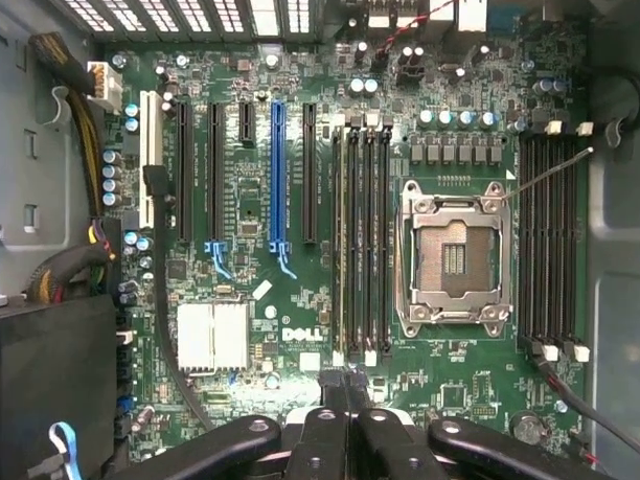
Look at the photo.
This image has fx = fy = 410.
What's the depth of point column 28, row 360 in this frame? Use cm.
Around 17.1 centimeters

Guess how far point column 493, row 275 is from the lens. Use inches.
Around 10.8 inches

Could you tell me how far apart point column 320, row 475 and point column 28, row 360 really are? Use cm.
Around 15.6 centimeters

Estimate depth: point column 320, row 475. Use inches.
Around 3.1 inches

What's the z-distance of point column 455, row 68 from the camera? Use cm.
Around 27.5 centimeters

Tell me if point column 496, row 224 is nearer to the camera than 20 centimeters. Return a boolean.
False

